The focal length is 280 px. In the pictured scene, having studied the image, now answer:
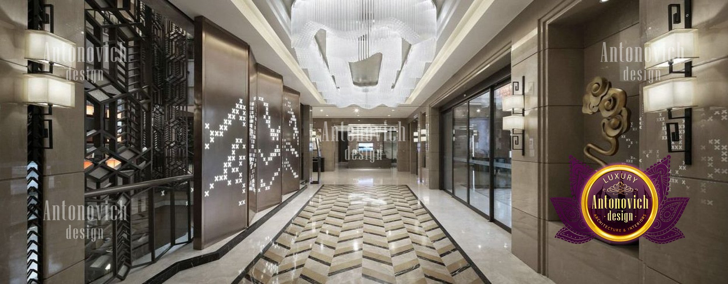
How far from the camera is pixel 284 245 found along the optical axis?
3.98 meters

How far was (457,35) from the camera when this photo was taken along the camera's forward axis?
166 inches

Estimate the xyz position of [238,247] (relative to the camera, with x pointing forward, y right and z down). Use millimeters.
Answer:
(3818, -1723, 1443)

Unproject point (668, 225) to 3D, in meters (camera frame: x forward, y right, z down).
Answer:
(1.75, 1.91, 0.52)

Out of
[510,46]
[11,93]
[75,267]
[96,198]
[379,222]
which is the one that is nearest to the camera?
[11,93]

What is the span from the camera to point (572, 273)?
8.46 feet

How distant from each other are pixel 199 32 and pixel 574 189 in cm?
467

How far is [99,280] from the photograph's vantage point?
273 cm

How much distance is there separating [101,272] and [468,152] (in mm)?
6355

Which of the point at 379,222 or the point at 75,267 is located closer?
the point at 75,267

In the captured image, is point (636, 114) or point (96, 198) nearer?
point (636, 114)

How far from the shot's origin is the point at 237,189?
4301 millimetres

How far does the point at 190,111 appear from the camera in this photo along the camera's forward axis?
6.88m

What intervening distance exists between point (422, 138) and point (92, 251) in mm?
8726

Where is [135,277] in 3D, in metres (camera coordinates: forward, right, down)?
(2.83, -2.32, 1.38)

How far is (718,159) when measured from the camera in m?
1.49

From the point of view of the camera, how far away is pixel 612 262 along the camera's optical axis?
224 centimetres

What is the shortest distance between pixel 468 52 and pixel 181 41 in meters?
4.62

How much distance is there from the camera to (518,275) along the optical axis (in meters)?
2.96

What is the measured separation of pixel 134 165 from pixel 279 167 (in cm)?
380

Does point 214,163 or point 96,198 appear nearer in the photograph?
point 96,198

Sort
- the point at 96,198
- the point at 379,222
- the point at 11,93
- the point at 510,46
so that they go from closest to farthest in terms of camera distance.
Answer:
the point at 11,93 < the point at 96,198 < the point at 510,46 < the point at 379,222

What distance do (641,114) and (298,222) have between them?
4.81 m
